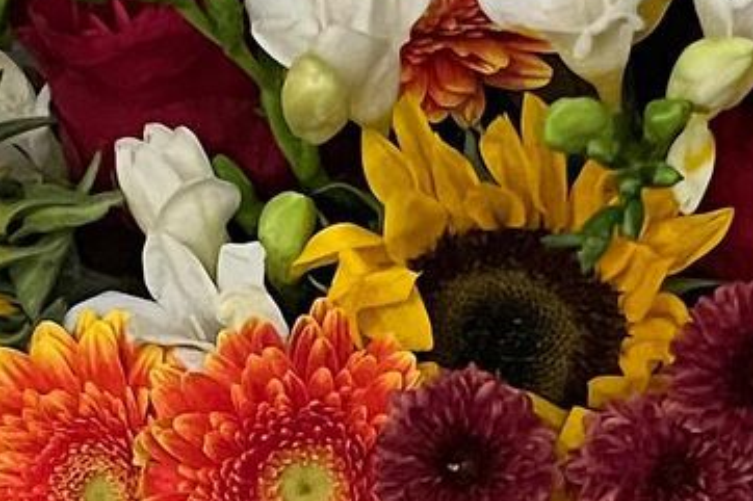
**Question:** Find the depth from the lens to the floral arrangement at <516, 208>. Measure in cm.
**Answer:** That's 93.7 cm.

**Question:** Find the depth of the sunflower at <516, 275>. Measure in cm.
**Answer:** That's 93.5 cm.

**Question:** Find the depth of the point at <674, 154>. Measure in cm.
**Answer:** That's 91.5 cm.

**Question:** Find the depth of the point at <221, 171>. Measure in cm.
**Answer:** That's 94.2 cm.

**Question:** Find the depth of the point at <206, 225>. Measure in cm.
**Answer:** That's 92.2 cm.

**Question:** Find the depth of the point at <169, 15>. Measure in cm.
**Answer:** That's 93.0 cm.

